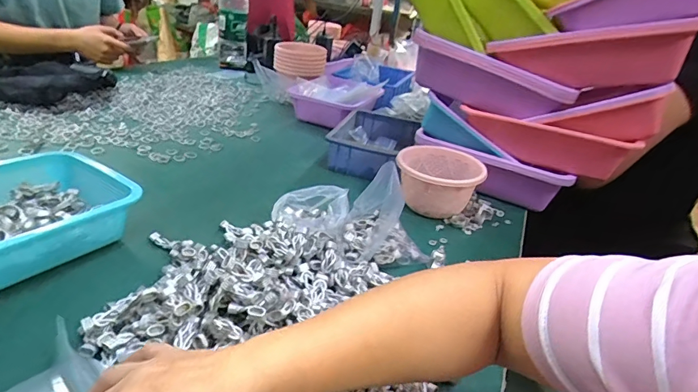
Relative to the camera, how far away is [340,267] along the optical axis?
47.8 cm

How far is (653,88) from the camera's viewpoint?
590mm

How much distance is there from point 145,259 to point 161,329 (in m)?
0.177

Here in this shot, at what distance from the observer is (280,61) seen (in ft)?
4.307

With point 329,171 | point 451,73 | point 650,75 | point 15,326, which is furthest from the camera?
point 329,171

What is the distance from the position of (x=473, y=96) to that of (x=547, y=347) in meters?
0.555

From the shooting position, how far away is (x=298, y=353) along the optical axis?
0.895 ft

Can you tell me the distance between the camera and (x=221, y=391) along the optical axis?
25.4 cm

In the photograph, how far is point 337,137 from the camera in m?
0.820

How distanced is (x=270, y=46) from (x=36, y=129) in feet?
2.592

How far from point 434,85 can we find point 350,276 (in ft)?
1.471

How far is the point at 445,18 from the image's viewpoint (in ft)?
2.499

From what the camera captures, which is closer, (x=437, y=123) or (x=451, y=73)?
(x=451, y=73)

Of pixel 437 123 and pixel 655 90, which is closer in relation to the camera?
pixel 655 90

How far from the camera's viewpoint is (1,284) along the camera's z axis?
439 millimetres

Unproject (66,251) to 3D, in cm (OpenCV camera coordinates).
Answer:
(-33.0, 6.5, 48.9)

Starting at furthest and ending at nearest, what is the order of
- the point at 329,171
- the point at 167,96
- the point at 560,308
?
the point at 167,96
the point at 329,171
the point at 560,308

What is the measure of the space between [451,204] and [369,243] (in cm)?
19.5

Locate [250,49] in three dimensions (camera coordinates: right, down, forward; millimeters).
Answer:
(-395, -589, 1685)

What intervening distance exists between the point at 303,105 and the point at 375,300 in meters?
0.824

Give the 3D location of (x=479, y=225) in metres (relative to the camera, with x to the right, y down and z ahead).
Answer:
(0.218, 0.049, 0.702)

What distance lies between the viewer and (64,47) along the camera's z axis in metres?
1.201

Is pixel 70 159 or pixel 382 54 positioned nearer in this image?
pixel 70 159
